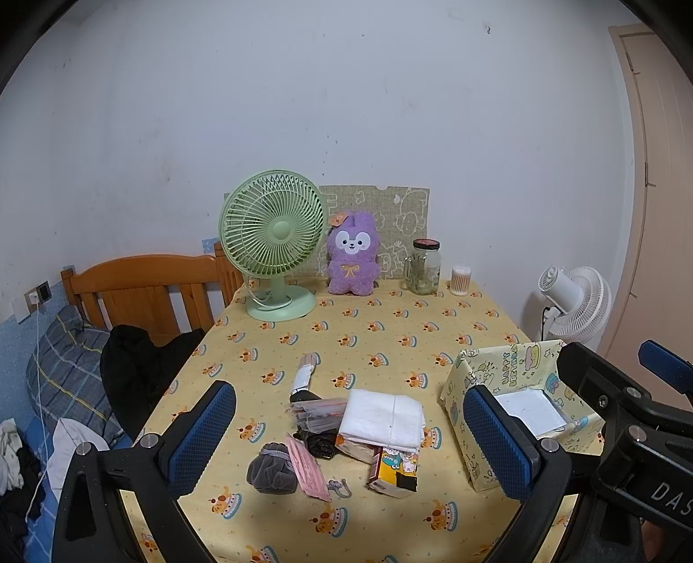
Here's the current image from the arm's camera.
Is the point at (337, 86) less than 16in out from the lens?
No.

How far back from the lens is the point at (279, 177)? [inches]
Roughly 18.4in.

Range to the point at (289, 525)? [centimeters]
Depth: 18.8cm.

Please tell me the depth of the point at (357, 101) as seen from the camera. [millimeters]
It's about 643mm away.

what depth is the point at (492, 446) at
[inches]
Around 2.9in.

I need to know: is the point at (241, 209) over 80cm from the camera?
No.

